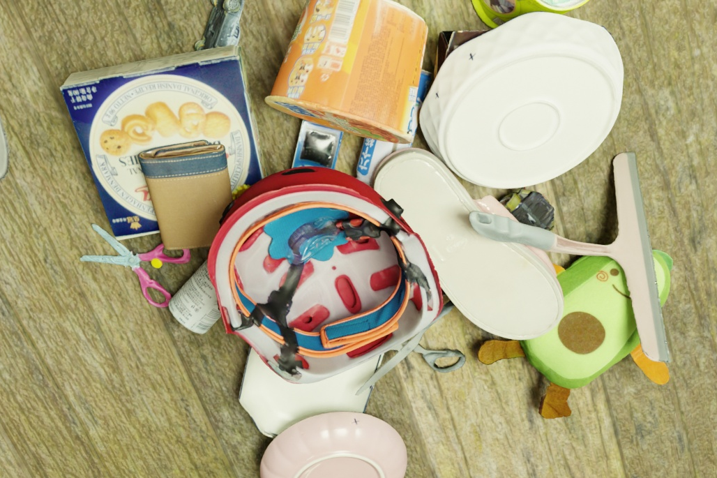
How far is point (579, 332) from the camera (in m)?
0.720
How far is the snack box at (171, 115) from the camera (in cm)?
68.9
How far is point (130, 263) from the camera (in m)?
0.757
